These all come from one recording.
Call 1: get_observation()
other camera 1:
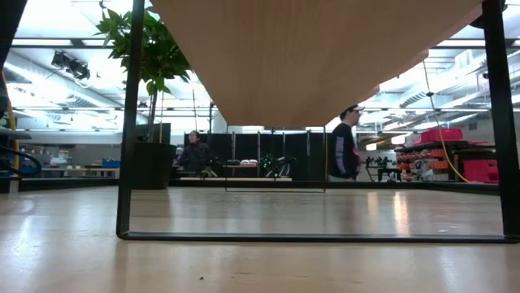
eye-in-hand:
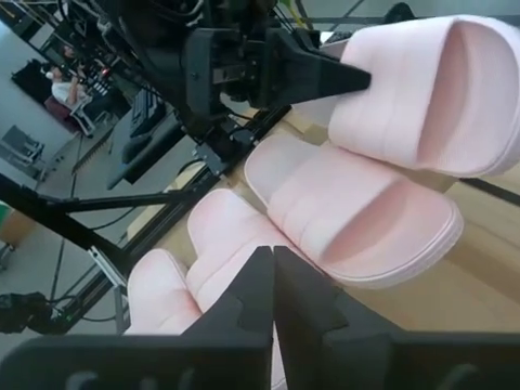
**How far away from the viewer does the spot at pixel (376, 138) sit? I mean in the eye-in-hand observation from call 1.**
About 0.26 metres from the camera.

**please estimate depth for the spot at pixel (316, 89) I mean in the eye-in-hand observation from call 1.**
Around 0.26 metres.

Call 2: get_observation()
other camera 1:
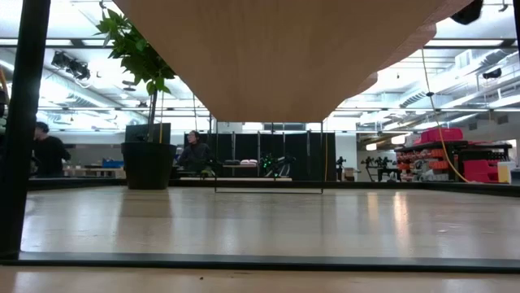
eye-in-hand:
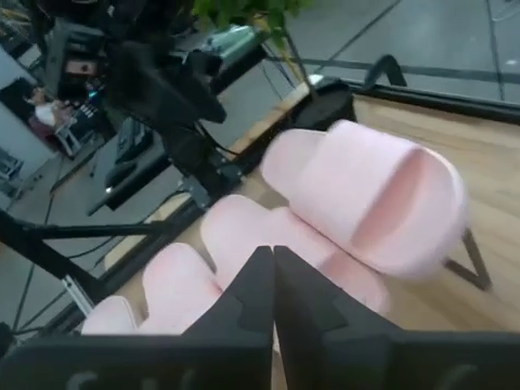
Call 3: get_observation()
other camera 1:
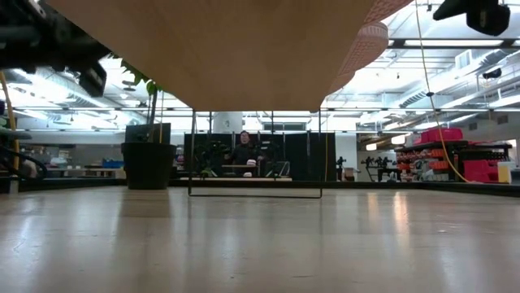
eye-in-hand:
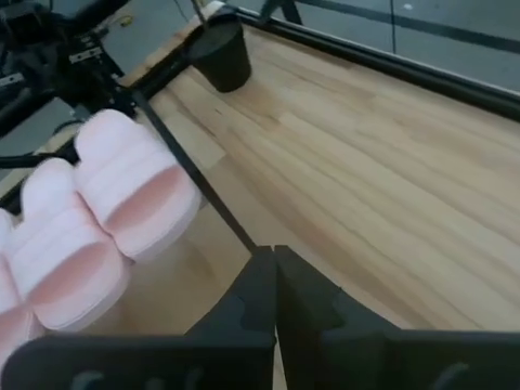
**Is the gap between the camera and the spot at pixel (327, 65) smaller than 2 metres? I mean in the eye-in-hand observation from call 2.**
no

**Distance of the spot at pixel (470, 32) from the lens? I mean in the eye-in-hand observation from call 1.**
About 0.21 metres.

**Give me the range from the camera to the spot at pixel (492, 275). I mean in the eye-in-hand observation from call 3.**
0.35 metres.

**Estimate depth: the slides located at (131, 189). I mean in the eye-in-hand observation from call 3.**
Roughly 0.31 metres.

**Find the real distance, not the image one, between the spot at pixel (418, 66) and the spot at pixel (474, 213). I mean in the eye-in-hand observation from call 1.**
0.25 metres or so.

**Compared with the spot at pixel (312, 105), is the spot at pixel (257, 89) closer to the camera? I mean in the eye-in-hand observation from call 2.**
no

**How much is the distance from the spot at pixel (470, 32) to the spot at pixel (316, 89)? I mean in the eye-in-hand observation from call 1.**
I'd say 0.10 metres.

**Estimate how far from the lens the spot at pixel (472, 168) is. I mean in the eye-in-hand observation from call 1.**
The camera is 0.23 metres from the spot at pixel (472, 168).

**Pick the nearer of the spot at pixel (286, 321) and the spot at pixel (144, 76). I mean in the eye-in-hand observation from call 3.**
I'd say the spot at pixel (286, 321).

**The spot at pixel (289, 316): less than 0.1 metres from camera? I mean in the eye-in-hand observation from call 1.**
yes

